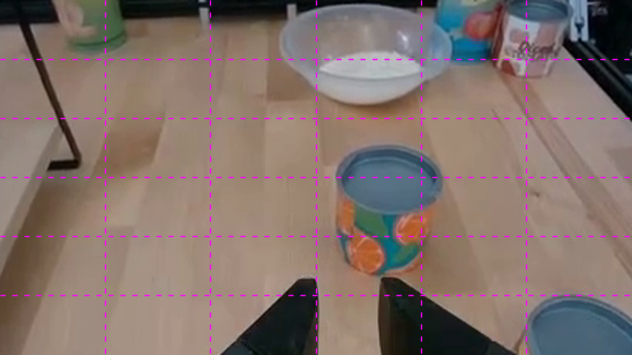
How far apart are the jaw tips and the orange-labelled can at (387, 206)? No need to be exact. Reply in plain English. Approximately 19 centimeters.
